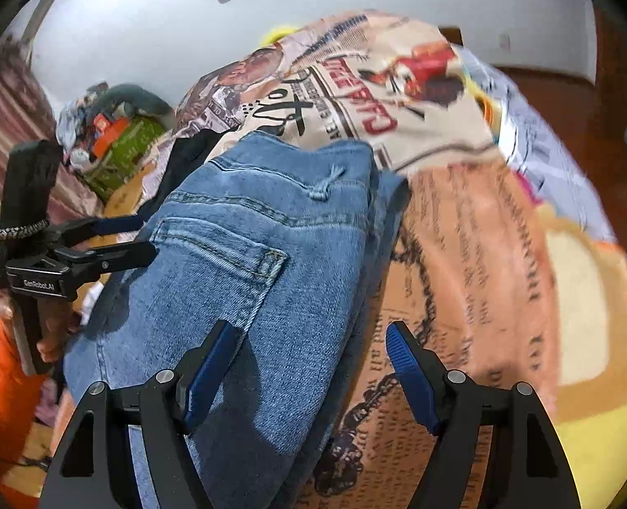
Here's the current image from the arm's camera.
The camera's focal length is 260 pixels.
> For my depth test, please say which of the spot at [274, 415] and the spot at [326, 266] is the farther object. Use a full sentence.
Comparing how far the spot at [274, 415] and the spot at [326, 266] are from the camera, the farther is the spot at [326, 266].
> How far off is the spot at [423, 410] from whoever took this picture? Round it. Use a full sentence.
The depth of the spot at [423, 410] is 6 cm.
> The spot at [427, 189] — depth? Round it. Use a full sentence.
The camera sees the spot at [427, 189] at a depth of 22 cm.
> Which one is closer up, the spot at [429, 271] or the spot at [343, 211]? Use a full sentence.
Depth-wise, of the spot at [429, 271] and the spot at [343, 211], the nearer is the spot at [343, 211].
